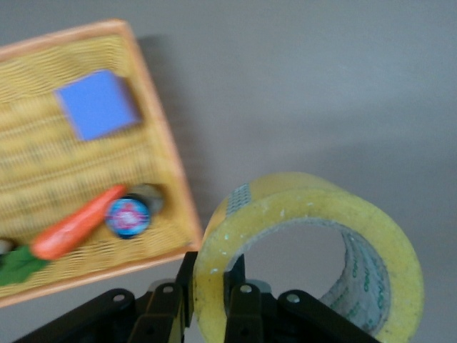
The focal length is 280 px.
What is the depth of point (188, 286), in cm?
12.8
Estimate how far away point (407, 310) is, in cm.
13.2
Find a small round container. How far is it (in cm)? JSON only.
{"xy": [129, 214], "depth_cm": 30.7}
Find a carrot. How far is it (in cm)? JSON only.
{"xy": [62, 236], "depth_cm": 35.5}
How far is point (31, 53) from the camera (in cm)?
29.9
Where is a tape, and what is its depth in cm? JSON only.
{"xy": [376, 292], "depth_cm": 14.2}
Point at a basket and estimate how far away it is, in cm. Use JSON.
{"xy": [53, 171], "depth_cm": 37.4}
